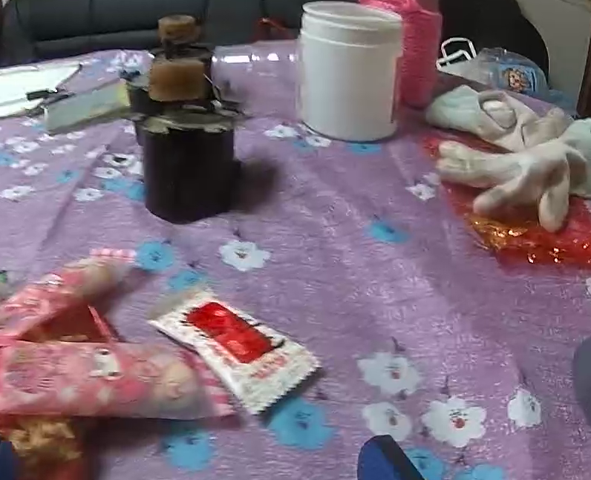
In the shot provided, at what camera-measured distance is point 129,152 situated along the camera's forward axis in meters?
0.354

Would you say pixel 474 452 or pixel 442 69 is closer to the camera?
pixel 474 452

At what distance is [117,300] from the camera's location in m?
0.219

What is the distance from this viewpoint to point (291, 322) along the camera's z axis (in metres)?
0.218

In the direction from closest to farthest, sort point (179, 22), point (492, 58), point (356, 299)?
point (356, 299) < point (179, 22) < point (492, 58)

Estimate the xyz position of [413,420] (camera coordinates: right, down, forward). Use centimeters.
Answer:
(5.3, 7.3, 17.9)

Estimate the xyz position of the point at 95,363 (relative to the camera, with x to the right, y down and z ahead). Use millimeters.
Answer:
(-73, 45, 153)

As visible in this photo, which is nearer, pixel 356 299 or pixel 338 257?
pixel 356 299

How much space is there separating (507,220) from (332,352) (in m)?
0.161

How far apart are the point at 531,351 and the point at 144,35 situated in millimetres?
1423

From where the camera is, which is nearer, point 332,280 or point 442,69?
point 332,280

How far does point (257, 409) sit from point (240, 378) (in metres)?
0.014

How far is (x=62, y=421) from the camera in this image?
0.138 meters

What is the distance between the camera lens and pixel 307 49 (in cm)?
34.8

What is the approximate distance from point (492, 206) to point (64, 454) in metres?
0.276

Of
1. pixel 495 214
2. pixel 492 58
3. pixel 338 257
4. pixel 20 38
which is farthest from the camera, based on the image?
pixel 20 38

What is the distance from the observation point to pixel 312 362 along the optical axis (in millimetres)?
191

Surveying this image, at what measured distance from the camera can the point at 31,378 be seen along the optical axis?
0.138 metres

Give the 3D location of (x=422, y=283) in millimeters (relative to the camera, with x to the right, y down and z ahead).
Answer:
(64, 20, 221)

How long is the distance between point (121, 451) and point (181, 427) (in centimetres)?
2.6

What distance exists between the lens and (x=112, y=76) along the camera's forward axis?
518 millimetres

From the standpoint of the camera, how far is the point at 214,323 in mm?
199

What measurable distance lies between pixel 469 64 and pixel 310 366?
1.194 meters
